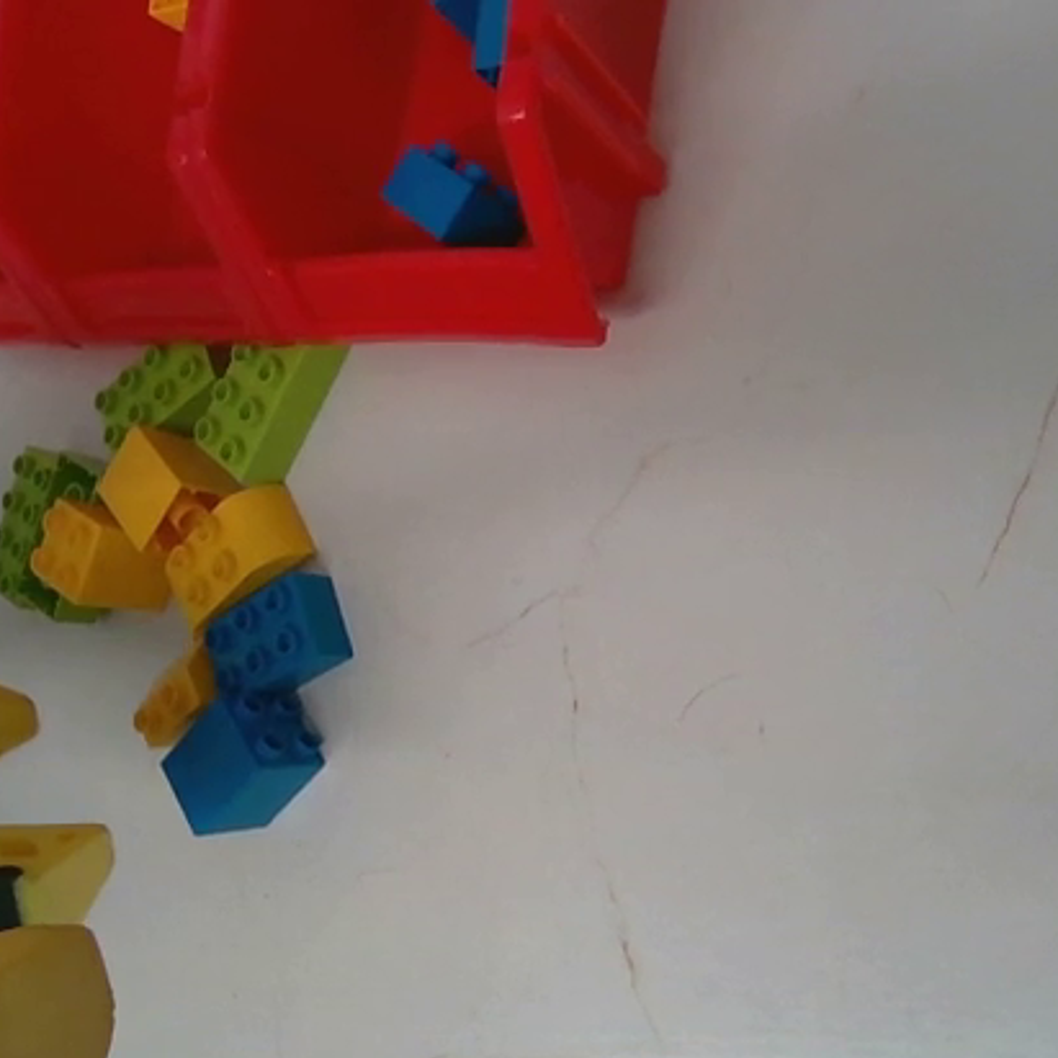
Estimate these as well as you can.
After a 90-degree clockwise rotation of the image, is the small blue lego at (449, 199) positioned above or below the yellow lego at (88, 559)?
below

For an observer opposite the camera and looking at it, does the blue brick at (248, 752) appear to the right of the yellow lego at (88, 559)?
no

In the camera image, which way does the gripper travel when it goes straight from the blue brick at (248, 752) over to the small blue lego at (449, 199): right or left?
right

